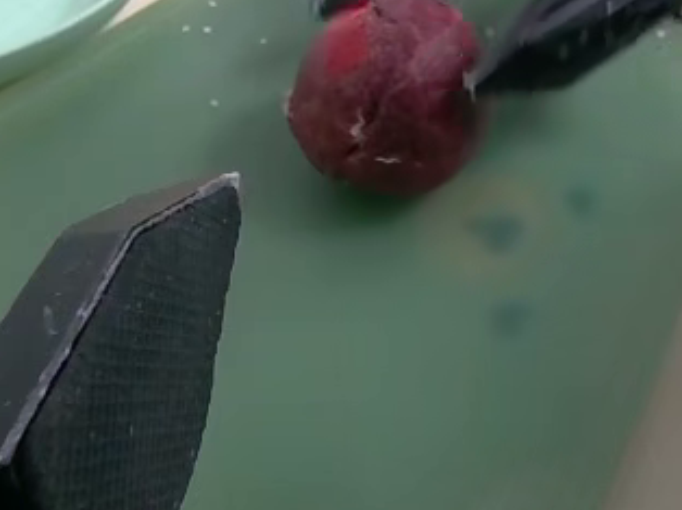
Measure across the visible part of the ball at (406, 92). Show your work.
Physical size ≈ 4.8 cm
Opposite edges: (292, 92), (470, 92)
Apparent size = 470 - 292 = 178 px
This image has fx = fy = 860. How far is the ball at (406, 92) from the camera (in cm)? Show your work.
Depth = focal length · physical size / apparent size = 860 · 4.8 / 178 = 23.2 cm
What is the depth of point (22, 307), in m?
0.067
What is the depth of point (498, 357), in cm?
21.8
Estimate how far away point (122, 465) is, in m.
0.069
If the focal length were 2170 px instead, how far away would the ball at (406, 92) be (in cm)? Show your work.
Depth = focal length · physical size / apparent size = 2170 · 4.8 / 178 = 58.5 cm
